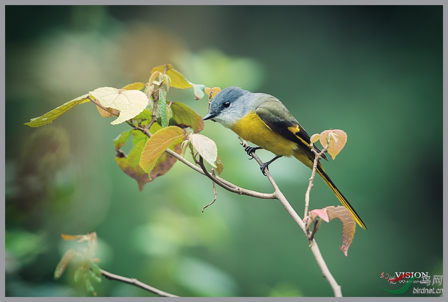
1. Camera distance of the spot at pixel (88,198), in mm?
674 mm
2. Depth check: which is nearer the camera, the small side twig at (135,283) or the bird at (268,131)?
The small side twig
3. The small side twig at (135,283) from the bird at (268,131), distance, in mm?
216 mm
4. How distant is the spot at pixel (397,48) from the spot at pixel (213,66), in mm?
297 mm
5. depth from camera for the spot at pixel (397,48)
Answer in mm.
785 mm
6. Distance of the spot at pixel (88,198) relative to the spot at pixel (396,72), in mm?
467 mm
7. Tell me the distance from the viewpoint to the spot at pixel (213,66). Answer in mm.
643 mm
8. distance from camera to the spot at pixel (396,72), in mm?
806 mm
